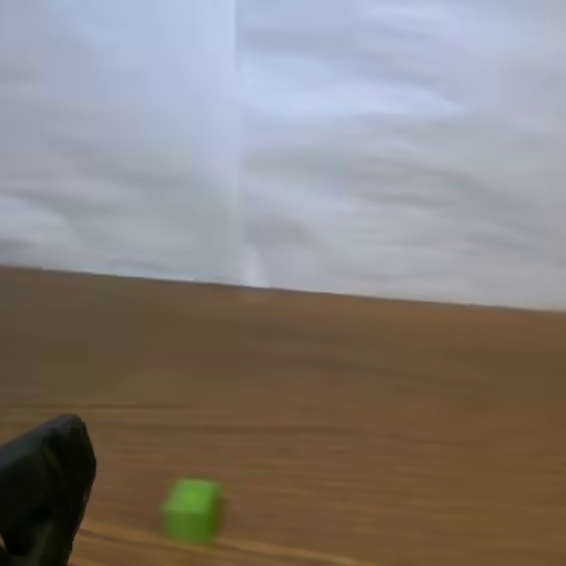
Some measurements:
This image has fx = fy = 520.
I want to know the distance between the gripper fingertips and the green cube near <192, 503>. Report lengths in mm.
265 millimeters.
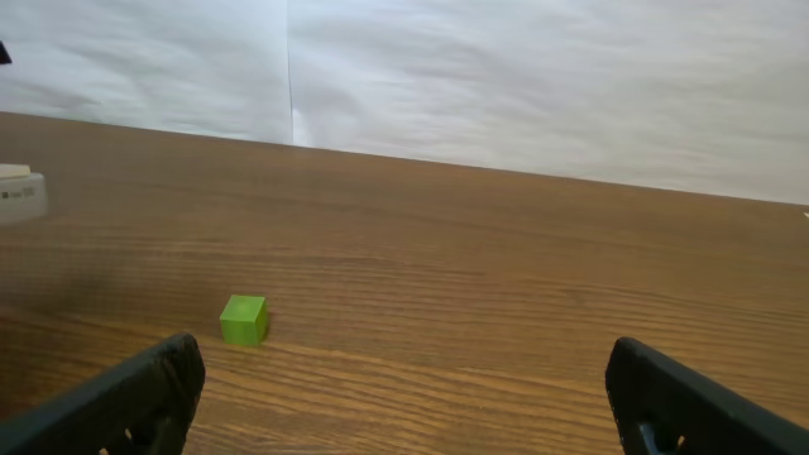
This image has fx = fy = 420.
I want to know the distance between the gripper fingertips and the green cube near <243, 317>. Report lengths in mm.
241 millimeters.
